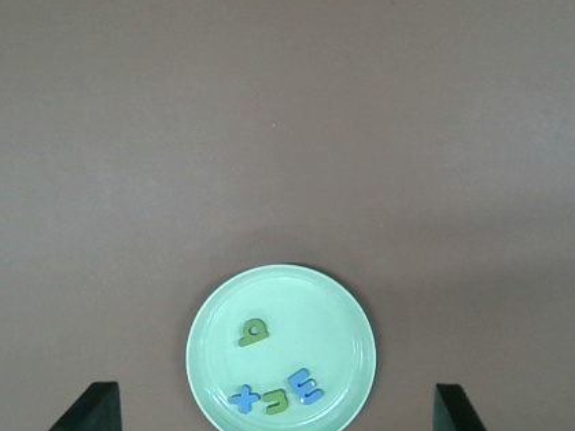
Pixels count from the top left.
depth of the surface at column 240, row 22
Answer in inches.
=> 23.1
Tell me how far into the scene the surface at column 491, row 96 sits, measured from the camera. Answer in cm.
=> 58.1
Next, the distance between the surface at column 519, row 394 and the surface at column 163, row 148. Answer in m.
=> 0.480
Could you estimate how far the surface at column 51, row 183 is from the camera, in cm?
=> 59.3
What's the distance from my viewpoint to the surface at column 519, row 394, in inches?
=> 22.9
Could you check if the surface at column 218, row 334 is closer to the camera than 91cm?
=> yes
